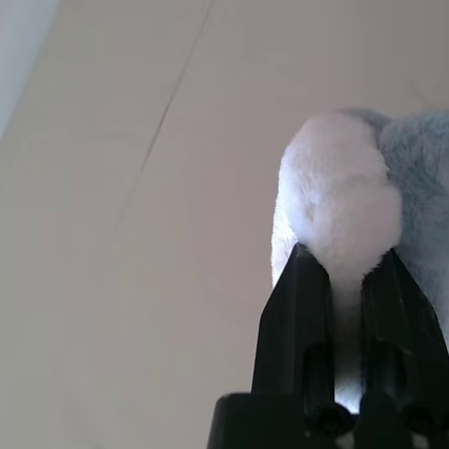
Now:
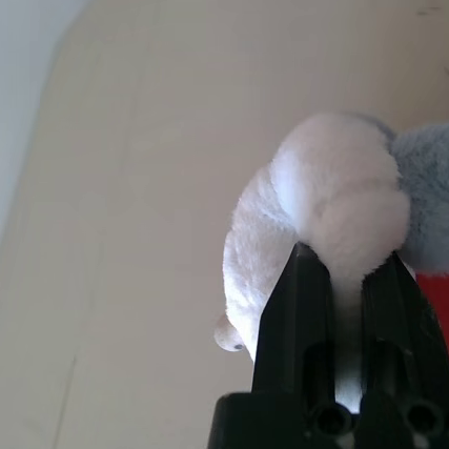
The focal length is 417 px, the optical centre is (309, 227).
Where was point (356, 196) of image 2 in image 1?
moved
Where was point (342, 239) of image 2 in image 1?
moved
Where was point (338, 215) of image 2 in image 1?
moved
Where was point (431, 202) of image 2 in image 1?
moved
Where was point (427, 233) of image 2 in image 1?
moved
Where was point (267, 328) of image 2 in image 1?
on the gripper
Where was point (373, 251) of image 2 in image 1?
moved
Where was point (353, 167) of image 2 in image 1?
moved
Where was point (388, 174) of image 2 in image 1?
moved
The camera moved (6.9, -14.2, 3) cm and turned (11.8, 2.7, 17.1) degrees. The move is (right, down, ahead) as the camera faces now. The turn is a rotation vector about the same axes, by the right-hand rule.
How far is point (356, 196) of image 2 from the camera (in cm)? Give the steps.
In image 1: it moved, so can't triangulate
Depth by eye ≈ 10.9 cm
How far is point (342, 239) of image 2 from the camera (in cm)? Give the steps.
In image 1: it moved, so can't triangulate
Depth by eye ≈ 10.8 cm
